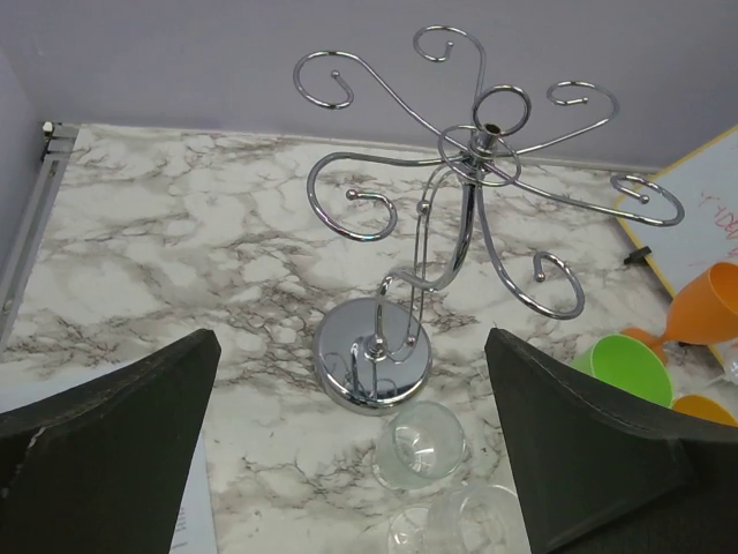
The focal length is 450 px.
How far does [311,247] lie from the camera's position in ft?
2.029

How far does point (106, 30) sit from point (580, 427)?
27.51 inches

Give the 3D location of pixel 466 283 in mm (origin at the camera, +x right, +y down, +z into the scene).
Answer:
(133, 1, 643)

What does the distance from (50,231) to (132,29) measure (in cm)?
27.4

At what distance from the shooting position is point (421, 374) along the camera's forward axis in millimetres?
531

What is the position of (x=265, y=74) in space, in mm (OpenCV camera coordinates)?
(-153, -297, 642)

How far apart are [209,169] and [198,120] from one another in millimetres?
96

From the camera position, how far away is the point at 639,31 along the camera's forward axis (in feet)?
2.148

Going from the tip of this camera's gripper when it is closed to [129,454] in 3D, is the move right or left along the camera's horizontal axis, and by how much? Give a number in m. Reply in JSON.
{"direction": "left", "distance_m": 0.045}

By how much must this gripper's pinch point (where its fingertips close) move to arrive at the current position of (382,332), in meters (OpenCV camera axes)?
(0.018, 0.039, 0.375)

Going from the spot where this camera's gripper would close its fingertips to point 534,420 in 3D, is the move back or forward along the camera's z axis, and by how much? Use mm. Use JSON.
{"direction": "back", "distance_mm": 41}

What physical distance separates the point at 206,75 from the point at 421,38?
0.306m

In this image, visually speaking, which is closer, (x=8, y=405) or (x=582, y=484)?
(x=582, y=484)

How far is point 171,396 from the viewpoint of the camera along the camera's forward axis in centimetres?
11.4

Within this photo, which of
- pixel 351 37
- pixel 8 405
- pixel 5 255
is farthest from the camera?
pixel 351 37

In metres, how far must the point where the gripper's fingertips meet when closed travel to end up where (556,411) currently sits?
0.071

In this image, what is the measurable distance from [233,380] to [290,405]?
0.069 meters

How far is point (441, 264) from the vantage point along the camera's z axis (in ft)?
2.137

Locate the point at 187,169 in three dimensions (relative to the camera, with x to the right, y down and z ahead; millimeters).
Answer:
(-267, -163, 647)

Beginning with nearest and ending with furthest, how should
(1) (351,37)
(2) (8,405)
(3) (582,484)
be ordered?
(3) (582,484), (2) (8,405), (1) (351,37)

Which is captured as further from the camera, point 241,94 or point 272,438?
point 241,94

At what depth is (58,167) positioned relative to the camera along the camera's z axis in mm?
610

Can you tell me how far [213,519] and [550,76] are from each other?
749 millimetres

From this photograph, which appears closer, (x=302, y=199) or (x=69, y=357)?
(x=69, y=357)

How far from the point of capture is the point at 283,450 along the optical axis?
1.545ft

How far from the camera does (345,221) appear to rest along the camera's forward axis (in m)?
0.664

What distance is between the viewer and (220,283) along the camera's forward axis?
1.837 ft
